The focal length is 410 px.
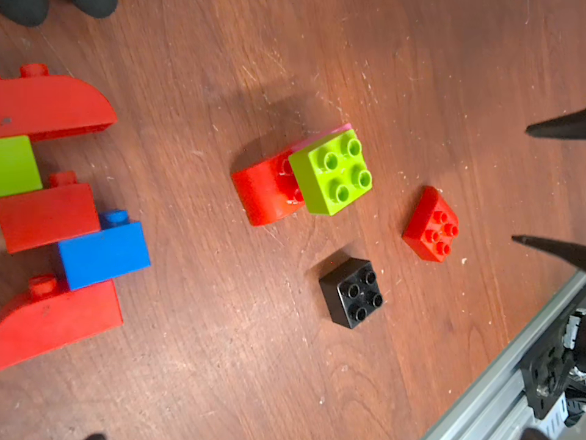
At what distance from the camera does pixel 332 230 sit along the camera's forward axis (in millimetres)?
277

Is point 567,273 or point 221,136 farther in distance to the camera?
point 567,273

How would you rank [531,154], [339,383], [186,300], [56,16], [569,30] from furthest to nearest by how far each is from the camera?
[569,30] > [531,154] > [339,383] > [186,300] > [56,16]

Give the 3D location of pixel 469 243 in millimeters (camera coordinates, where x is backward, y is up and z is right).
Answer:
(-357, -20, 157)

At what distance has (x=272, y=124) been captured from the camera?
249 millimetres

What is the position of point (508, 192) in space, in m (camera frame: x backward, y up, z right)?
(-0.387, 0.025, 0.211)

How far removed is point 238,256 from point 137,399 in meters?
0.084

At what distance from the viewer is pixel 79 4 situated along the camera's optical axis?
17.5 cm

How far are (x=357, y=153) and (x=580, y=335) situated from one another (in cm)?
39.6

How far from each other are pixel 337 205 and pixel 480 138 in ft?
0.728

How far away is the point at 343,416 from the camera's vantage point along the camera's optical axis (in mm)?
290

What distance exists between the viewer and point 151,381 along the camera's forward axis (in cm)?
22.0

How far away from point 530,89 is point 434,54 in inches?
5.93

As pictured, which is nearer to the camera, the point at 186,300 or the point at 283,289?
the point at 186,300

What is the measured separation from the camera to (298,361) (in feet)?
0.880

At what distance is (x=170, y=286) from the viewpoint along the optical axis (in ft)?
0.728

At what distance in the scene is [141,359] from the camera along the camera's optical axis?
216 mm

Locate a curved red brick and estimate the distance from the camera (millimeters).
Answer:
[34, 106], 159 millimeters
